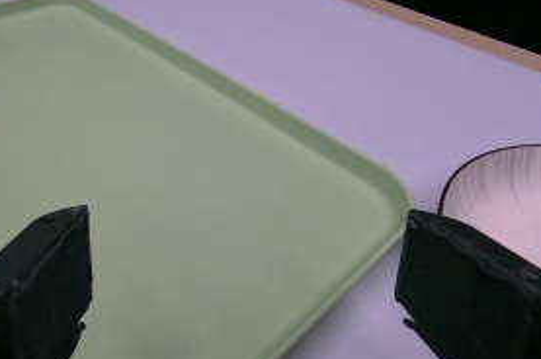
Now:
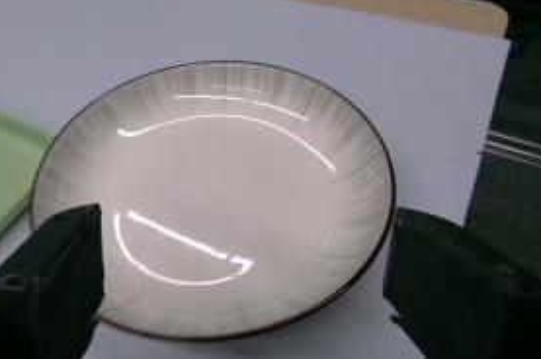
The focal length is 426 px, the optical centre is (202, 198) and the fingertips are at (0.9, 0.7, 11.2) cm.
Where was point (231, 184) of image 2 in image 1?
out of view
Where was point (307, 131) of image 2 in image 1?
out of view
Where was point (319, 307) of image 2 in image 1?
out of view
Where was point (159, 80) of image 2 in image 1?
[538, 156]
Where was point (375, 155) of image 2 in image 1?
out of view
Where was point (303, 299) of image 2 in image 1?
out of view
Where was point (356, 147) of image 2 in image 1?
out of view
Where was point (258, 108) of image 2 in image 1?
out of view
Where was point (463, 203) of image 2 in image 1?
out of view
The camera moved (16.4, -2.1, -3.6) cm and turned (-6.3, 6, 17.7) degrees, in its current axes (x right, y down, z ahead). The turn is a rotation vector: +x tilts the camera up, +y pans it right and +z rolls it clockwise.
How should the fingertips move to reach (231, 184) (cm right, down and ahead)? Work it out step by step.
Match in image 1: out of view, so can't triangulate
Depth by eye ≈ 24.5 cm
Right of the camera = (x - centre x) · depth / focal length = (231 - 202) · 24.5 / 426 = 1.7 cm
Down from the camera = (y - centre y) · depth / focal length = (184 - 198) · 24.5 / 426 = -0.8 cm
From the fingertips = (right, down, depth) - fingertips = (1.7, -0.8, 24.5) - (0.9, 0.7, 11.2) = (0.8, -1.5, 13.3) cm
Between the fingers? no
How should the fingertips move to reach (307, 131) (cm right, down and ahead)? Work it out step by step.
Match in image 1: out of view, so can't triangulate
Depth by eye ≈ 25.6 cm
Right of the camera = (x - centre x) · depth / focal length = (307 - 202) · 25.6 / 426 = 6.3 cm
Down from the camera = (y - centre y) · depth / focal length = (131 - 198) · 25.6 / 426 = -4.0 cm
From the fingertips = (right, down, depth) - fingertips = (6.3, -4.0, 25.6) - (0.9, 0.7, 11.2) = (5.4, -4.7, 14.4) cm
Between the fingers? no
